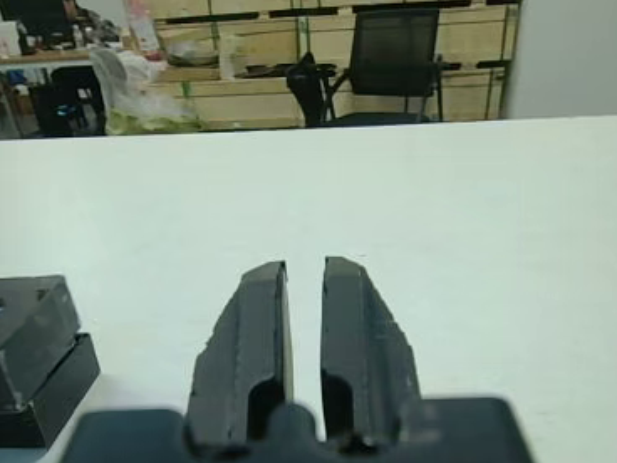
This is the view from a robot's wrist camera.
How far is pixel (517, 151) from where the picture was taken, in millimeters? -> 533 mm from the camera.
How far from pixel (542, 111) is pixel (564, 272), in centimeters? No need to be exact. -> Around 255 cm, point to point.
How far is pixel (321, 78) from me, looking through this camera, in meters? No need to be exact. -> The depth is 2.43 m.
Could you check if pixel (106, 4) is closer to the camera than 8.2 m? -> Yep
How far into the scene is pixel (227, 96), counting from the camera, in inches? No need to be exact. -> Its depth is about 112 in.
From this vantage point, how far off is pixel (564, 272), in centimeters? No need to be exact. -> Looks like 29 cm.
